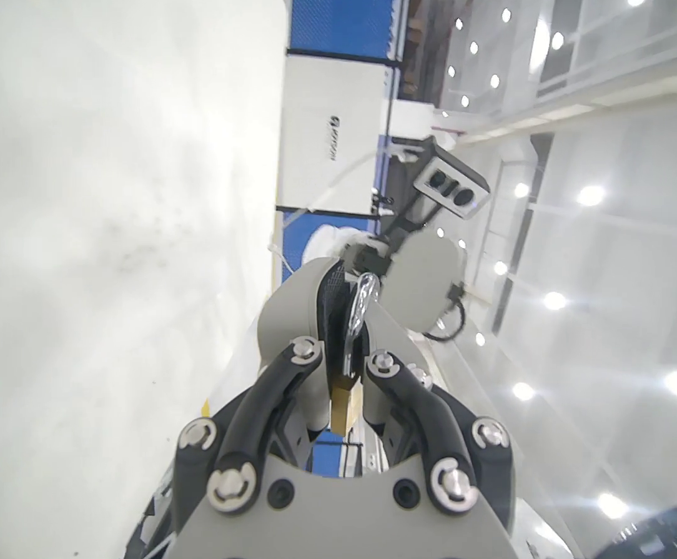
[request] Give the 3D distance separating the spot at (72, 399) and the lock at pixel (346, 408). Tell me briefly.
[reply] Approximately 18.1 cm.
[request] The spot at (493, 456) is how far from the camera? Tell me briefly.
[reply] Approximately 6.8 cm.
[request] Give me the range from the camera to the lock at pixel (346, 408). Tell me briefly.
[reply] About 11.5 cm.
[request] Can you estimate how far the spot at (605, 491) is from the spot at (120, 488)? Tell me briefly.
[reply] It's about 544.4 cm.
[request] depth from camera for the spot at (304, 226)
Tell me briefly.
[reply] Around 299.6 cm.
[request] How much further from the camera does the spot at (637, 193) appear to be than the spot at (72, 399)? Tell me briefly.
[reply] The spot at (637, 193) is 308.0 cm farther back.
